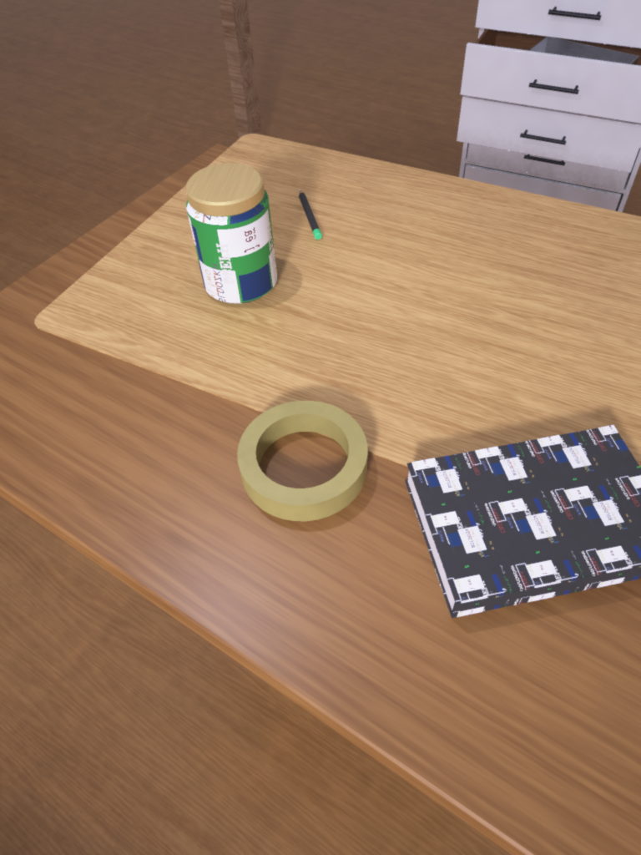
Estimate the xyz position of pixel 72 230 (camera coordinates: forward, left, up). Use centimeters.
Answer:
(227.8, 89.1, 70.8)

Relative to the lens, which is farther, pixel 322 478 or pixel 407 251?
pixel 407 251

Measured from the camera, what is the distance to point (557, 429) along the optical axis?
55.0 centimetres

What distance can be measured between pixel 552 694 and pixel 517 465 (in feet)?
0.547

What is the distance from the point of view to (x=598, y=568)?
44.1cm

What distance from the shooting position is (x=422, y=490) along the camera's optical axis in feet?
1.597

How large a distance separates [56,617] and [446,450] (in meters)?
1.129

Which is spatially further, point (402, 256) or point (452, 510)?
point (402, 256)

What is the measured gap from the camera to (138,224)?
77.6 cm

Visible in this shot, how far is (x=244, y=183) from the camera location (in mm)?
598

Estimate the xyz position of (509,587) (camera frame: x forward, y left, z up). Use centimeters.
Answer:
(43.5, -12.9, -10.9)

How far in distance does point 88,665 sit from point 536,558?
1.121 m

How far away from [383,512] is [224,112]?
277.1 cm

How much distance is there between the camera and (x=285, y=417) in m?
0.540

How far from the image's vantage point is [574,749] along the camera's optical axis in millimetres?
394

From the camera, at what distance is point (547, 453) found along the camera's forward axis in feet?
1.653

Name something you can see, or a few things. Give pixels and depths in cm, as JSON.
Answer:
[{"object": "jar", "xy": [232, 231], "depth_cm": 59.8}]
